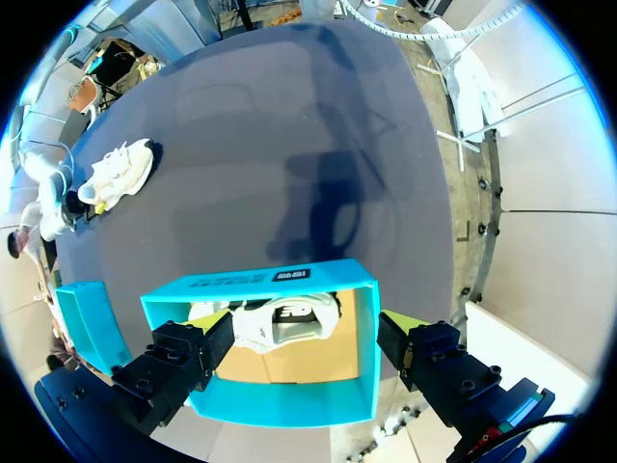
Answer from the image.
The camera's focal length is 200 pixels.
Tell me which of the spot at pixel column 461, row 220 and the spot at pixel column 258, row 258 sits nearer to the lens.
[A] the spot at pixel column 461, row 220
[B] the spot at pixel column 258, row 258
B

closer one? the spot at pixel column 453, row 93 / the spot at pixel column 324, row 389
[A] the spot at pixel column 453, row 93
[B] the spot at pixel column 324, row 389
B

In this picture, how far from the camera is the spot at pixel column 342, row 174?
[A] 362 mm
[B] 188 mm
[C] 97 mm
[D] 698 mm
A

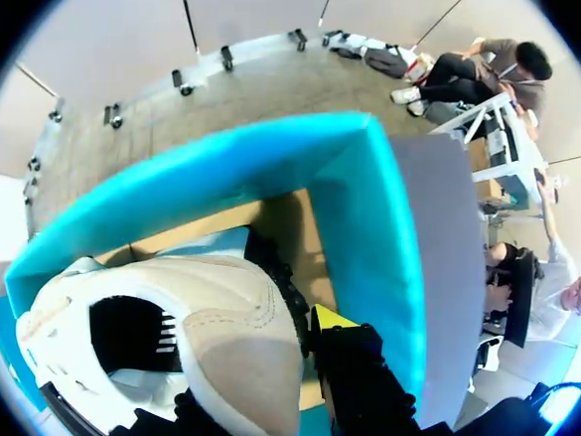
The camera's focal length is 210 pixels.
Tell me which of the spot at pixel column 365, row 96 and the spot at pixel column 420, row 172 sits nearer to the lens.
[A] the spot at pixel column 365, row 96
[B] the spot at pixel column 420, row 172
B

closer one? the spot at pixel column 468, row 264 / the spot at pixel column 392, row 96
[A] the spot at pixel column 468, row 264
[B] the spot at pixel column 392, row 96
A

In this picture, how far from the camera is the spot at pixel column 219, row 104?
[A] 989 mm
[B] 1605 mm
A

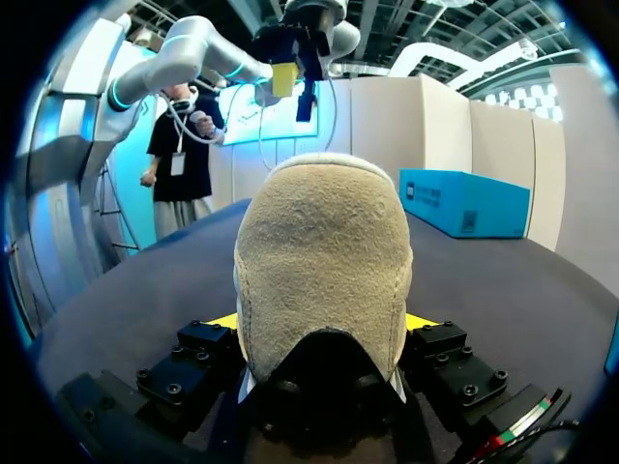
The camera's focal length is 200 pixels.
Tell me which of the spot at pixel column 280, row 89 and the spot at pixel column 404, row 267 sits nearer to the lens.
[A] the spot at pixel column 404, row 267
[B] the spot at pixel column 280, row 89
A

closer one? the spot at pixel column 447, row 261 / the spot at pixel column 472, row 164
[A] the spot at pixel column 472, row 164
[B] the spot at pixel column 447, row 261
B

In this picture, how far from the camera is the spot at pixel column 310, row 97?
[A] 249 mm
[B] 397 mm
A

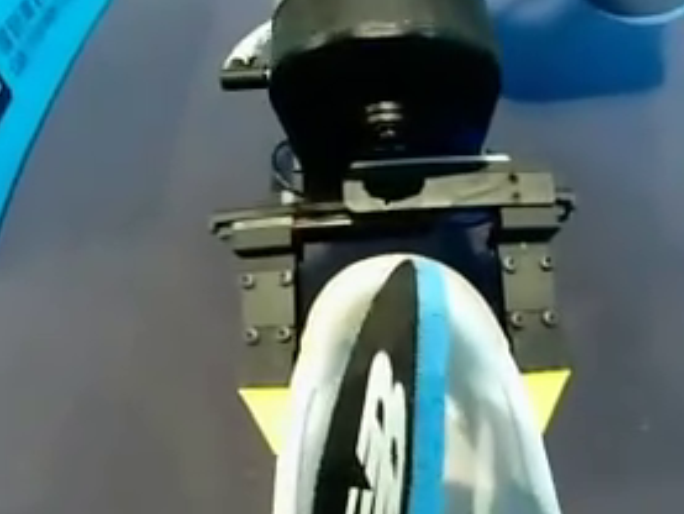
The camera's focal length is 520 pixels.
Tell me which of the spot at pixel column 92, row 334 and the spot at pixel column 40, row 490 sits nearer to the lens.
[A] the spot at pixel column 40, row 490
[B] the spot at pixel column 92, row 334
A

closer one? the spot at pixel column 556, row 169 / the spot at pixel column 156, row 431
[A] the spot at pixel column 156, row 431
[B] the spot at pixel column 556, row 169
A

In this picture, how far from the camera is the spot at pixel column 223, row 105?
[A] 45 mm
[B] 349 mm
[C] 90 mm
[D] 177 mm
B

